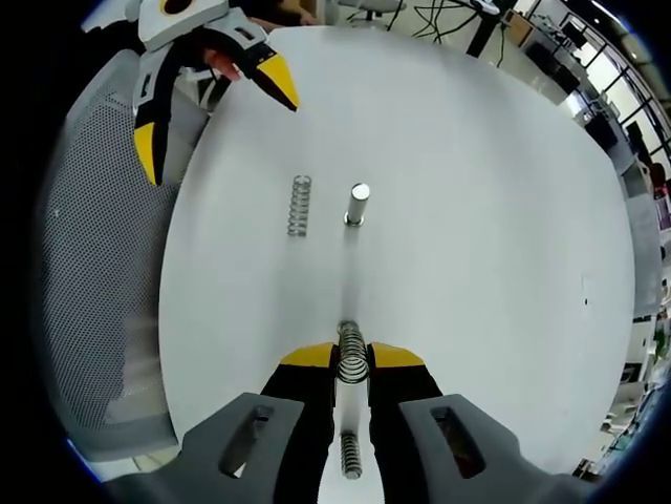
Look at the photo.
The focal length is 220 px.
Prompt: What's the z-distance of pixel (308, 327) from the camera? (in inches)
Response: approximately 6.7 inches

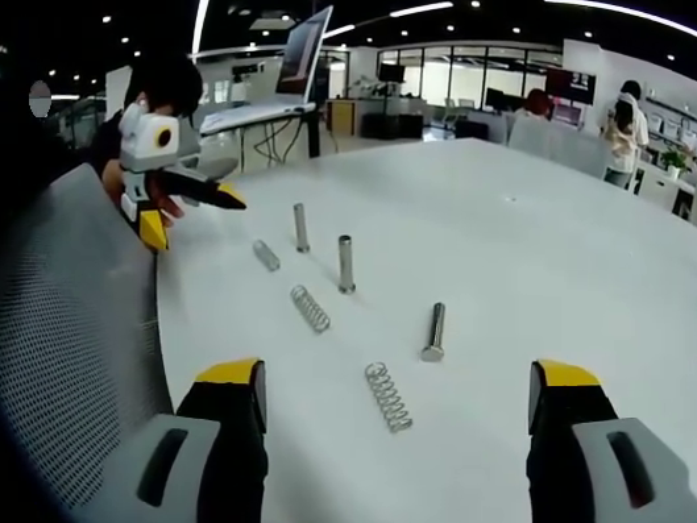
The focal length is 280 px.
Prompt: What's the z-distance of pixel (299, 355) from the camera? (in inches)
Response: approximately 8.5 inches

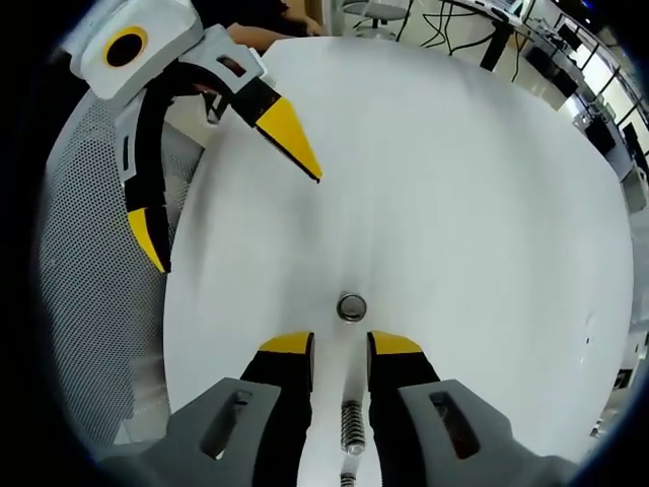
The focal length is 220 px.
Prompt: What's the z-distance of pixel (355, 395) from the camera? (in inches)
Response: approximately 5.5 inches

